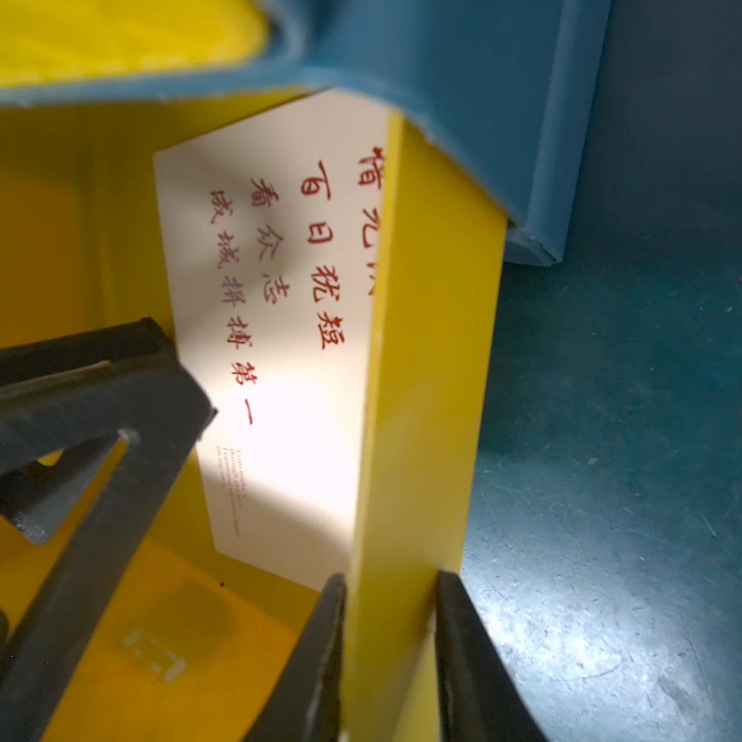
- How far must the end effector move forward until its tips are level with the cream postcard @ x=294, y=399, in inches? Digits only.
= 2.2
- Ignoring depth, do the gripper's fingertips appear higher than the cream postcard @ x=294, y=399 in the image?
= No
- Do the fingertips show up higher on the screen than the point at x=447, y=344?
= No
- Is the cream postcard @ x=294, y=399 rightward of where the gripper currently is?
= No
